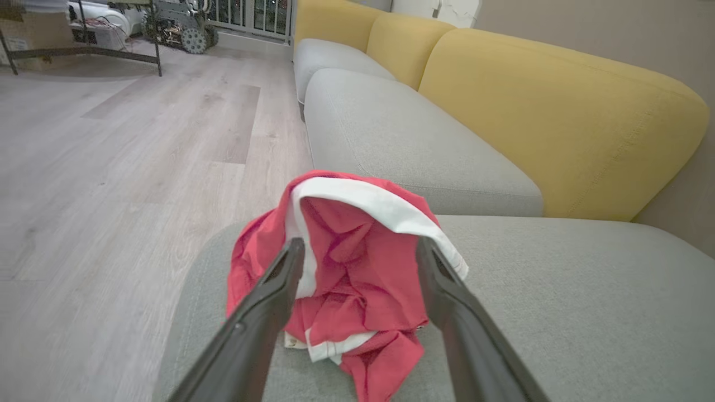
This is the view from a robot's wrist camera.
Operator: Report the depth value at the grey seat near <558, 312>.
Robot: Approximately 356mm.
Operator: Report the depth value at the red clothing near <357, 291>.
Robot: Approximately 238mm.
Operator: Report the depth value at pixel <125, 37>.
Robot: Approximately 2389mm.
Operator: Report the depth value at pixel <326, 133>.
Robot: Approximately 924mm.
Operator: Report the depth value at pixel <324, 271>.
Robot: Approximately 238mm.
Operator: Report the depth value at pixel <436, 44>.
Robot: Approximately 1589mm.
